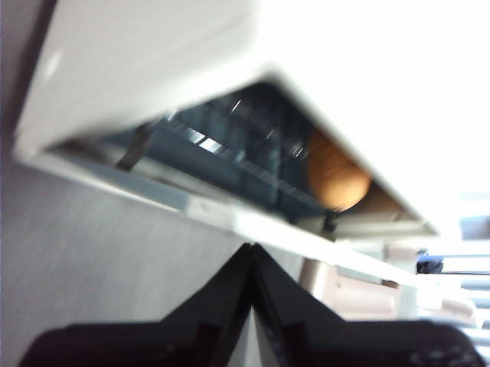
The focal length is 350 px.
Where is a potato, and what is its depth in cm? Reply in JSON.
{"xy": [334, 172], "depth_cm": 29.1}
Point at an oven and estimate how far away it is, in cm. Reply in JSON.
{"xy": [137, 69], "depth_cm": 13.2}
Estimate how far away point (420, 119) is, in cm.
22.9
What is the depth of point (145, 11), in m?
0.139
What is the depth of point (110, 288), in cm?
27.3
